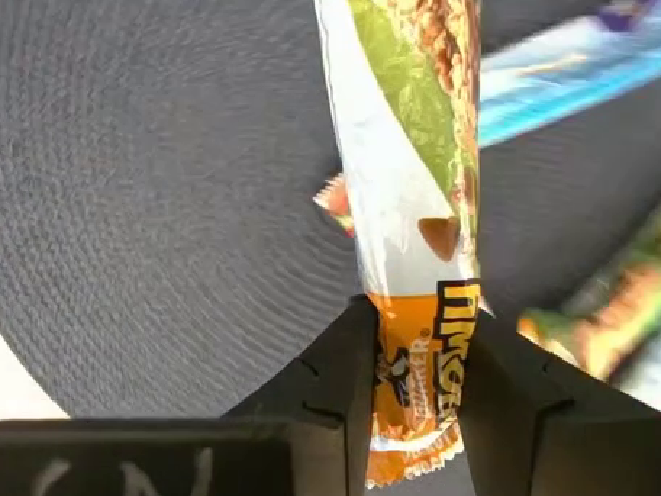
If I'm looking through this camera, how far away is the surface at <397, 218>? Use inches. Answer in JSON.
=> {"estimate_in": 3.1}
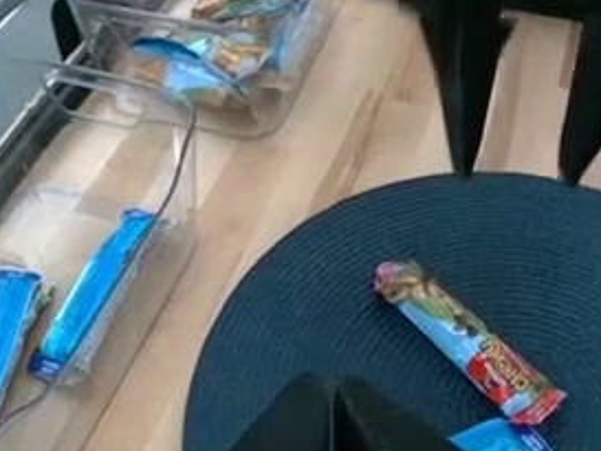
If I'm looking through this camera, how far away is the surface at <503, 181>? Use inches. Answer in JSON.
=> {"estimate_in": 20.2}
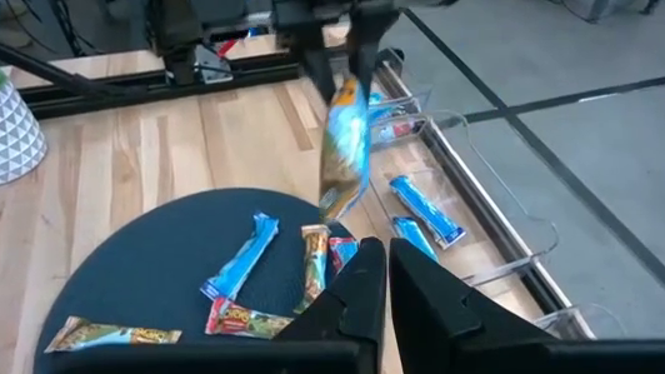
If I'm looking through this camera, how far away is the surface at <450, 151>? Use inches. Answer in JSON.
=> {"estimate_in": 25.7}
